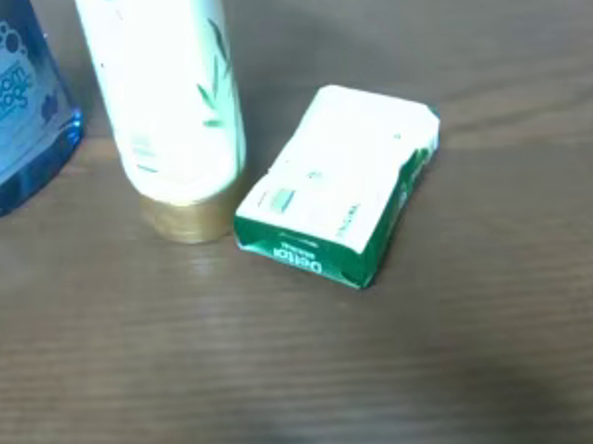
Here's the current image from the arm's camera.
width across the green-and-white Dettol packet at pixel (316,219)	5 centimetres.
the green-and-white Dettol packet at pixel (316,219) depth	24 centimetres.
